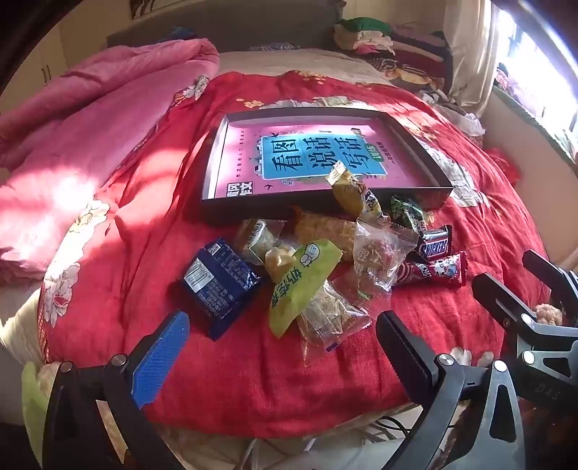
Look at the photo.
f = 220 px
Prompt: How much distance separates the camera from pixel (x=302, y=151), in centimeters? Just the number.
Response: 29.9

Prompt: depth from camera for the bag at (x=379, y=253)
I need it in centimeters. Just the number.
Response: 16.1

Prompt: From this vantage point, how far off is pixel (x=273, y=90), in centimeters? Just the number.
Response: 48.5

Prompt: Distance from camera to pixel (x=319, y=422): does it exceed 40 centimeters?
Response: No

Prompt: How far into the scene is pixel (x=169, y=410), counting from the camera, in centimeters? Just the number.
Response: 13.6

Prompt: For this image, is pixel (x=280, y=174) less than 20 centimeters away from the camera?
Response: No

